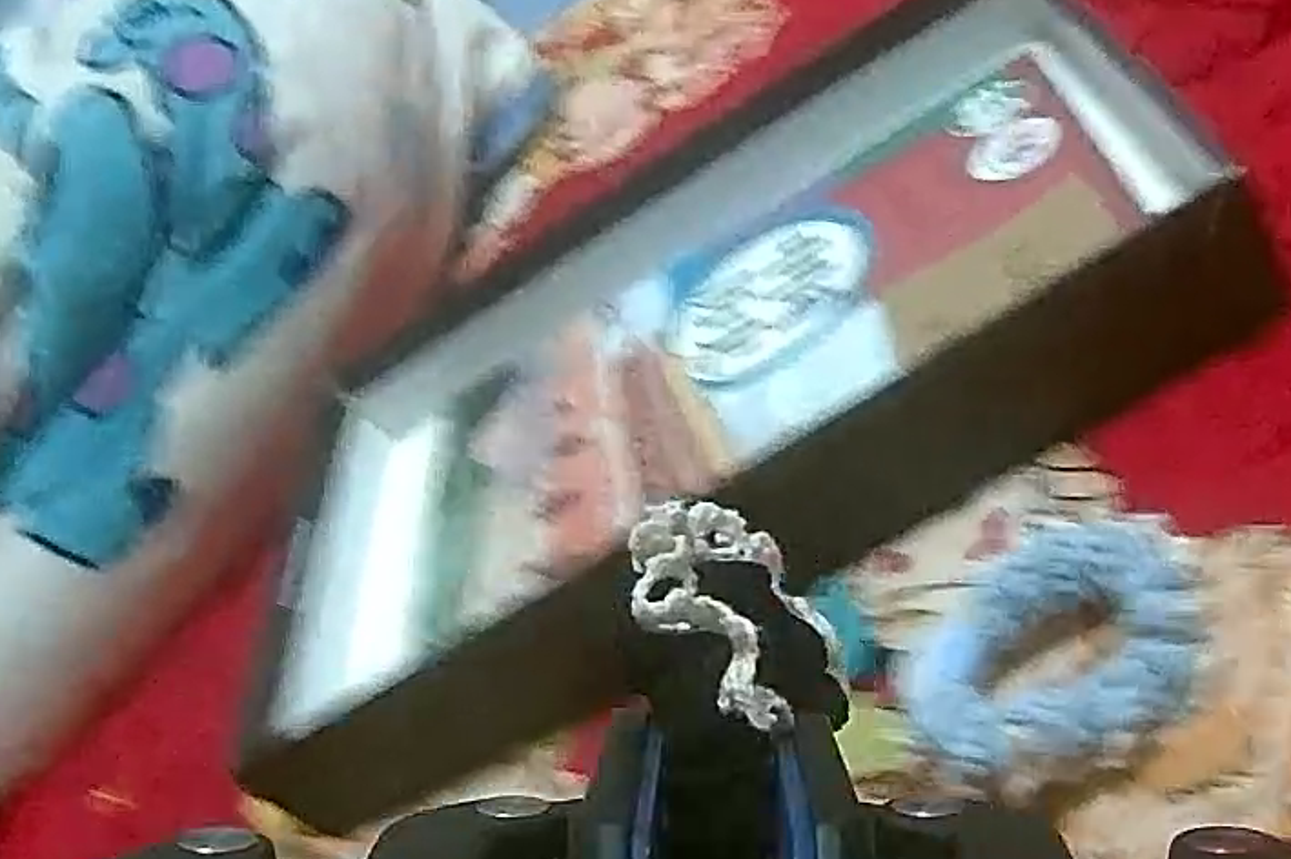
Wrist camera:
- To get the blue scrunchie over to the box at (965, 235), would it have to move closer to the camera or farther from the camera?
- farther
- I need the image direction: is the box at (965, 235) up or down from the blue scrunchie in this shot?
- up
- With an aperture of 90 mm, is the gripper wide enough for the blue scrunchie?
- yep
